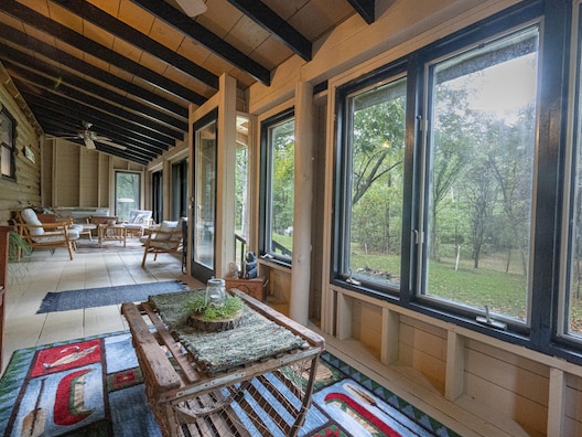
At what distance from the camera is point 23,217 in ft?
16.1

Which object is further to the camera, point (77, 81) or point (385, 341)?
point (77, 81)

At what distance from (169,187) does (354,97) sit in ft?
18.4

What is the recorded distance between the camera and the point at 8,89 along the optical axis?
15.8 feet

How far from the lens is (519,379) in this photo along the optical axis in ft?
4.39

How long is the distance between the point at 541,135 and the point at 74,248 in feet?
24.1

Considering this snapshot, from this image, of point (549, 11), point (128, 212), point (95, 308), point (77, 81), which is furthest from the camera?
point (128, 212)

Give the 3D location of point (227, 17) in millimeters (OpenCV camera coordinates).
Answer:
(-485, -1569, 2329)

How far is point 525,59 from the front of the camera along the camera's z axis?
1.33 meters

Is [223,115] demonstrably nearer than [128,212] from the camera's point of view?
Yes

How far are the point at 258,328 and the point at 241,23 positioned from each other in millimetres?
2296

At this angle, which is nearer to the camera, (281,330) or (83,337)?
(281,330)

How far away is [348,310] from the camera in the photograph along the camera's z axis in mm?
2282

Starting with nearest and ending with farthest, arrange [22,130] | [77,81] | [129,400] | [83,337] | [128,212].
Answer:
1. [129,400]
2. [83,337]
3. [77,81]
4. [22,130]
5. [128,212]

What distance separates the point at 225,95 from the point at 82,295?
8.57 feet

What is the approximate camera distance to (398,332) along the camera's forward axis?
1.92 m

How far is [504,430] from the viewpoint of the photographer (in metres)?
1.31

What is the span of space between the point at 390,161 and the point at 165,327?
1.65 m

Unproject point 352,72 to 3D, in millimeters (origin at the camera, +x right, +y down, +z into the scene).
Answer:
(457, -1077, 2146)

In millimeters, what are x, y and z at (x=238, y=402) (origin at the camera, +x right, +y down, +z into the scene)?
(-251, 899, 1479)

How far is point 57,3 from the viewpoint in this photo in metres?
2.44

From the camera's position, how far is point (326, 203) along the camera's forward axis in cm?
236

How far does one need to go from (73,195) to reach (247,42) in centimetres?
848
